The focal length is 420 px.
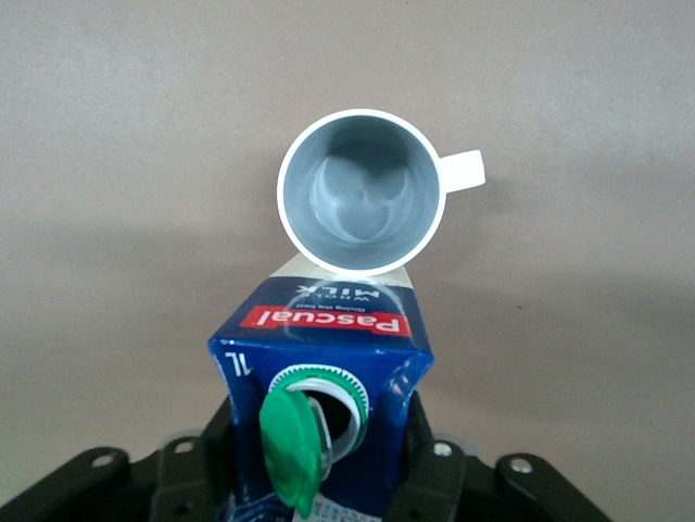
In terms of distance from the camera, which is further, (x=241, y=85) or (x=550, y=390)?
(x=550, y=390)

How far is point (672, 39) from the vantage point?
26.9 cm

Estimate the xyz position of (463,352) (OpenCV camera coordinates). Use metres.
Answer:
(0.085, 0.066, 0.318)

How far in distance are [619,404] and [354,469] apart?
0.28m

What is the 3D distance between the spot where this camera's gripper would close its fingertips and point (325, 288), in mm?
54

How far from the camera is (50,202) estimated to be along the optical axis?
0.31 m

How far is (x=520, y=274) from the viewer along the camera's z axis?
0.30 meters

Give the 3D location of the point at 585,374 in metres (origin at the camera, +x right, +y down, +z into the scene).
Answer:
(0.178, 0.082, 0.316)

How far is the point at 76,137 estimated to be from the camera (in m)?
0.30

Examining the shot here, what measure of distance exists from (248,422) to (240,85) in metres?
0.24

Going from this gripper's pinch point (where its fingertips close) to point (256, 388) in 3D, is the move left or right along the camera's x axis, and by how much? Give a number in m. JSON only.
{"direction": "left", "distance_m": 0.018}

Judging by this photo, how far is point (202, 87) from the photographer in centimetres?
29.1

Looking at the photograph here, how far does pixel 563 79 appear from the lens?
27.7 centimetres

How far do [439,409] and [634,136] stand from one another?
0.24m

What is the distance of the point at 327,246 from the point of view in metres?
0.26

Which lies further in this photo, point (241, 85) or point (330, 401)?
point (241, 85)

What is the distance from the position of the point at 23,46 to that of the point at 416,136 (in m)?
0.29

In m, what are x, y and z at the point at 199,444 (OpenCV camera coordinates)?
(-0.042, 0.049, 0.116)

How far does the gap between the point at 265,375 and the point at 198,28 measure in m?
0.26

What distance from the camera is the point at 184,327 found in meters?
0.33

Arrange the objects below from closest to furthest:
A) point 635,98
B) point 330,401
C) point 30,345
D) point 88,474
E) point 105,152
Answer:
point 88,474
point 330,401
point 635,98
point 105,152
point 30,345

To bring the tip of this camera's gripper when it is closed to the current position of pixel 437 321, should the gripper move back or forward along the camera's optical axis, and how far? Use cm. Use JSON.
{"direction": "forward", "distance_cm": 15.0}

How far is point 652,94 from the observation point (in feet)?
0.91

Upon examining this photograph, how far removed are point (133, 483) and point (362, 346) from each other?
0.07 meters

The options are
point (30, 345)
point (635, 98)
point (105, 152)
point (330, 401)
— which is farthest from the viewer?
point (30, 345)

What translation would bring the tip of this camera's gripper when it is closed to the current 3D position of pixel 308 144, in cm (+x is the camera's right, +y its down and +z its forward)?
(-1.1, -12.4, 5.1)

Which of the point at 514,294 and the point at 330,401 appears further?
the point at 514,294
